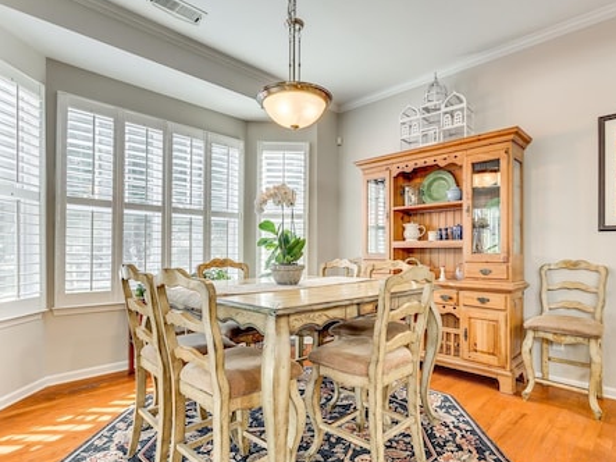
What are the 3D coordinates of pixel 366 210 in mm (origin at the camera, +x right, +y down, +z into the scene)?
(652, -217, 4127)

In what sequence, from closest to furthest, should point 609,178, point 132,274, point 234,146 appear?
1. point 132,274
2. point 609,178
3. point 234,146

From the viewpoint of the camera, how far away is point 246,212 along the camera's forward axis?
4.52 meters

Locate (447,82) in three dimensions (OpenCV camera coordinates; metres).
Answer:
(1.42, -1.50, 3.83)

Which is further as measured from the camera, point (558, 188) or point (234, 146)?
point (234, 146)

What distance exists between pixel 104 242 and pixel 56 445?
5.65 ft

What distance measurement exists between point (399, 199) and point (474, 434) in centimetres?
238

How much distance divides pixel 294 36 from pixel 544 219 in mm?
2603

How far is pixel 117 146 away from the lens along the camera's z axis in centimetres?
356

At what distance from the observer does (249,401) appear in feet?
5.15

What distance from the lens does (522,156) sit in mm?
3224

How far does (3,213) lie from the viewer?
9.19 ft

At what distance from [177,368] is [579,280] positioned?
3032 millimetres

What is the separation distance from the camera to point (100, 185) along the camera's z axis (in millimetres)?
3449

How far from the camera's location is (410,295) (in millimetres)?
2176

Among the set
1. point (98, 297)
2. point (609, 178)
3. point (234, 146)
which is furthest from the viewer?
point (234, 146)

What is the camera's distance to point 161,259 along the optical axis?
382cm

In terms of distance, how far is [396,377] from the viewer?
6.00 ft

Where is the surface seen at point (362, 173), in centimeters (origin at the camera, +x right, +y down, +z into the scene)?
(61, -64, 420)

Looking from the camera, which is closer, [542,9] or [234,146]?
[542,9]

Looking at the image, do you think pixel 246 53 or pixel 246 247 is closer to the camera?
pixel 246 53

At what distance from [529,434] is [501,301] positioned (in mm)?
1021

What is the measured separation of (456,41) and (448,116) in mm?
632
